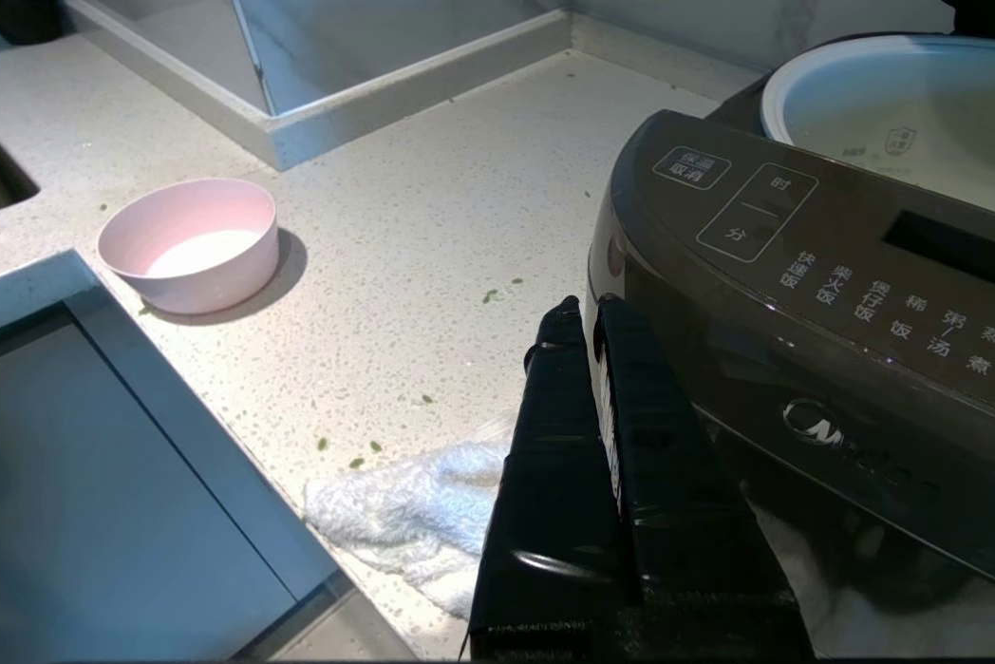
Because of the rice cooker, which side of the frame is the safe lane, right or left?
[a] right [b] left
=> b
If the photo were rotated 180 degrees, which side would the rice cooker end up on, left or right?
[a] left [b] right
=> a
